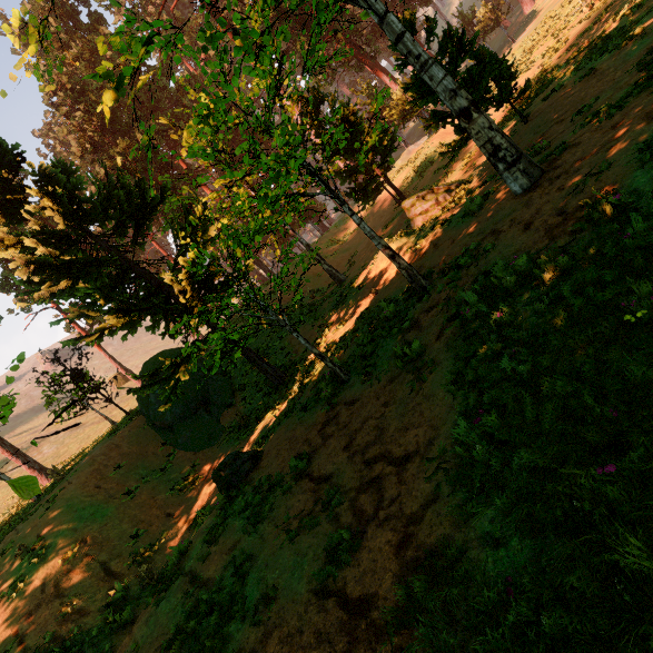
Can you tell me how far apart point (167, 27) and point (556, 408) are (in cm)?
1033

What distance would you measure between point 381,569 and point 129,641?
20.7 ft

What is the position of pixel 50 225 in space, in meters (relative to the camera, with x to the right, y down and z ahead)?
(-28.06, -10.24, 37.26)

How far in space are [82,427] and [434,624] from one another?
154 ft

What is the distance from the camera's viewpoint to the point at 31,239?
11.1m

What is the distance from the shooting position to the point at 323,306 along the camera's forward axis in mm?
18697

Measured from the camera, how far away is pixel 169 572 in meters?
7.79

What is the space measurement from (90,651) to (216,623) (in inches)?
235

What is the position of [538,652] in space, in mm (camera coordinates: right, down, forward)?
(1545, 2369, 2487)

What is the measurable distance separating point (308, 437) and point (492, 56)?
42.0 ft

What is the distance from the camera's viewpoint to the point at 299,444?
29.2 feet

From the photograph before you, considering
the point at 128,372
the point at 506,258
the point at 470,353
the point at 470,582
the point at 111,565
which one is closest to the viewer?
the point at 470,582

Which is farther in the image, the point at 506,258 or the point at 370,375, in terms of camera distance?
the point at 370,375

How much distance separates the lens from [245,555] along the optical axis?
6.52 metres

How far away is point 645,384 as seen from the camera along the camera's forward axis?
10.5 feet

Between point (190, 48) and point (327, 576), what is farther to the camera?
point (190, 48)

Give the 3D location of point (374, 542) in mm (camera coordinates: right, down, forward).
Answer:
(661, 2965, 4791)

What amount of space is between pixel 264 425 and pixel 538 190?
37.4ft

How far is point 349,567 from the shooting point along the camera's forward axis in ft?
15.6

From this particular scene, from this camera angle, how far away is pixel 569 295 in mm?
4872

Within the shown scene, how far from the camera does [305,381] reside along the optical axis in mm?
12804

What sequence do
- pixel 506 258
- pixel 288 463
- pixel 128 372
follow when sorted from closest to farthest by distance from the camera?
pixel 506 258 → pixel 288 463 → pixel 128 372

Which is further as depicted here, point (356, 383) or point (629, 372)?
point (356, 383)
